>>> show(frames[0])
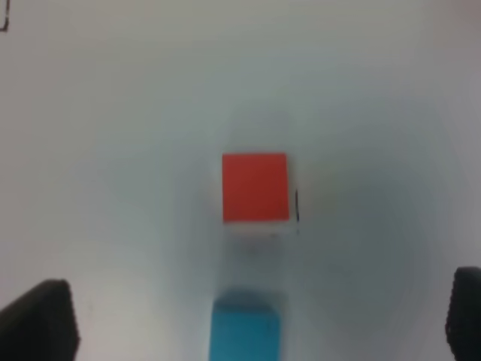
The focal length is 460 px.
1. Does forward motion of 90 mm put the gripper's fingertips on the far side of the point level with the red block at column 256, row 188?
No
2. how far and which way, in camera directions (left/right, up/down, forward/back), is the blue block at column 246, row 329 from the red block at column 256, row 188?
Left: 6 mm, then down: 80 mm, then back: 10 mm
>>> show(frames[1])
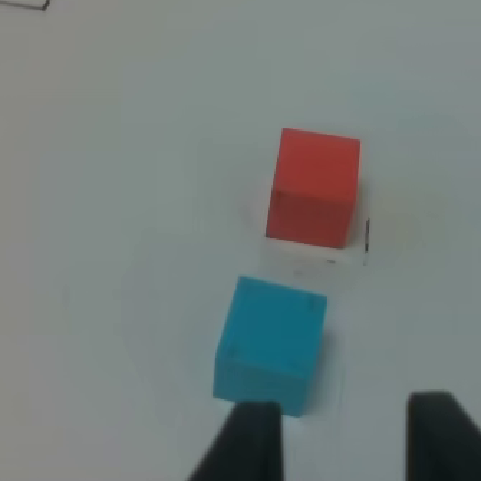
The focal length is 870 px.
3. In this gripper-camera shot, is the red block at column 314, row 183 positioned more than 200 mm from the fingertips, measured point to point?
Yes
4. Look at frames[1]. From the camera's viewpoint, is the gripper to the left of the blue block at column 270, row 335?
No
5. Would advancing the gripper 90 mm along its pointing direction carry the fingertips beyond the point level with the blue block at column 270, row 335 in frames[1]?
No
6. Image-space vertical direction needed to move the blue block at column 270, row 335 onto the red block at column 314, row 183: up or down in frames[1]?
Up
